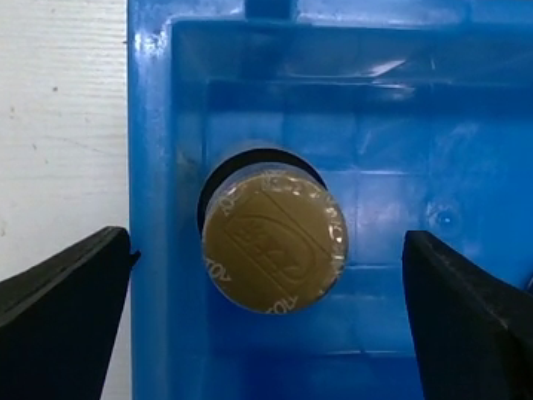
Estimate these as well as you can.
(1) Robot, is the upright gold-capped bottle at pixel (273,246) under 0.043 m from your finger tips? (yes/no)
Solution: yes
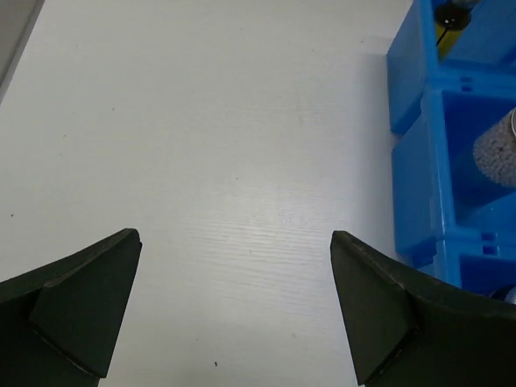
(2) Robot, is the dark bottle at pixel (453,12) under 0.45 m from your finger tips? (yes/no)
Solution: yes
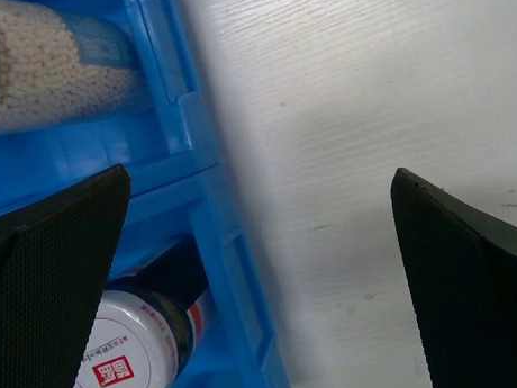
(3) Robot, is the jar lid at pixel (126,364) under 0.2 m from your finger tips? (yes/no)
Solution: yes
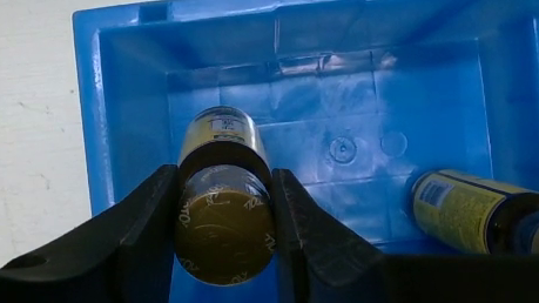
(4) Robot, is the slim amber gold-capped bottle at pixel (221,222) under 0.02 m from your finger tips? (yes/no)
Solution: no
